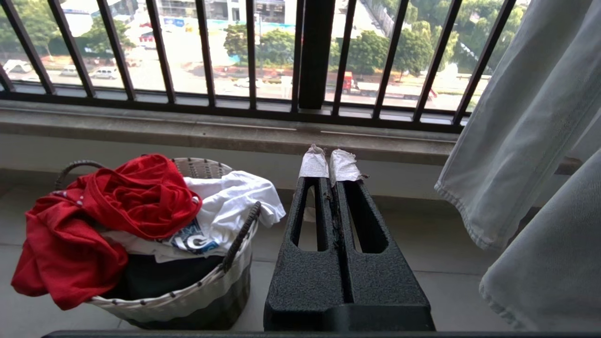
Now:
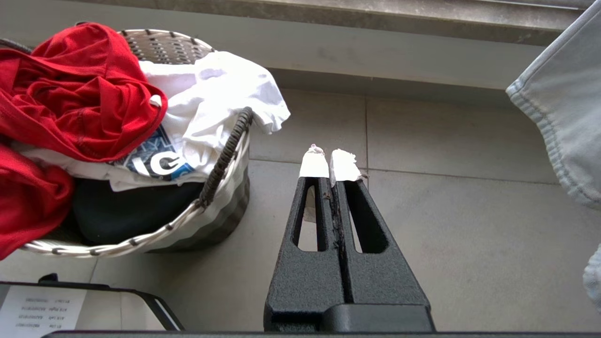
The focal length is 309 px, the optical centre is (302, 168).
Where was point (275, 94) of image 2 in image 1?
[275, 197]
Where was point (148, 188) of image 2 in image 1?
[182, 260]
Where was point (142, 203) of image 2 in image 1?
[177, 271]
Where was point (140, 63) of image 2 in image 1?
[183, 178]
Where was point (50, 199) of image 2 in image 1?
[114, 265]
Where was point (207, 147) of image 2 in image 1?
[228, 230]
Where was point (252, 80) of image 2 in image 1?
[260, 187]
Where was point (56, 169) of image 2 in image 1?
[119, 246]
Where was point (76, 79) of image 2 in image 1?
[142, 187]
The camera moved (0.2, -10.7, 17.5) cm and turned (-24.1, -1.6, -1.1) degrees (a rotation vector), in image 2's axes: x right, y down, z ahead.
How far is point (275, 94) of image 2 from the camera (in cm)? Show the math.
In image 1: (275, 197)
Lens distortion: small
With the camera's turn undone = (275, 197) rotated by (24.1, 1.6, 1.1) degrees = (283, 63)
Shift in y = 63 - 94 = -31 px
Pixels from centre = 63 - 168 = -105 px
Depth = (focal length × move down - pixels from centre × move ahead) / shift = (309 × (-10.7) - (-105) × 17.5) / (-31) = (-3306.3 - (-1837.5)) / (-31) = -1468.8 / (-31) = 47.4 cm
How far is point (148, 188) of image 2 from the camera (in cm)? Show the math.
In image 1: (182, 260)
Lens distortion: small
With the camera's turn undone = (182, 260) rotated by (24.1, 1.6, 1.1) degrees = (195, 125)
Shift in y = 125 - 188 = -63 px
Pixels from centre = 125 - 168 = -43 px
Depth = (focal length × move down - pixels from centre × move ahead) / shift = (309 × (-10.7) - (-43) × 17.5) / (-63) = (-3306.3 - (-752.5)) / (-63) = -2553.8 / (-63) = 40.5 cm
